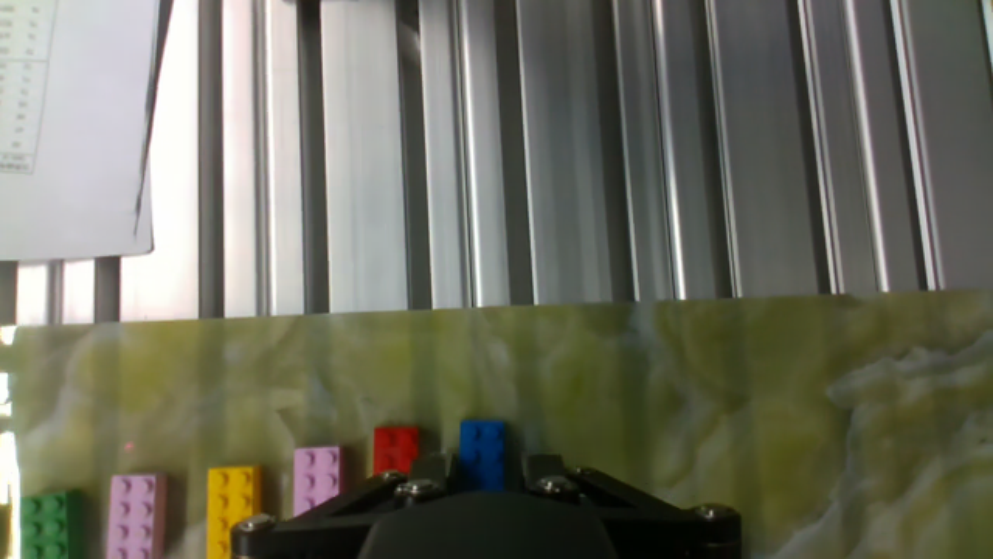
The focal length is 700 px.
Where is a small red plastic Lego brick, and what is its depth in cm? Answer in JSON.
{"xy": [394, 441], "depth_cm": 25.4}
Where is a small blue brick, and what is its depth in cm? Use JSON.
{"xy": [481, 444], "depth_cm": 25.2}
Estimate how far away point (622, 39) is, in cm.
28.7
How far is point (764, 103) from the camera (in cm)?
28.4
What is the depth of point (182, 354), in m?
0.27
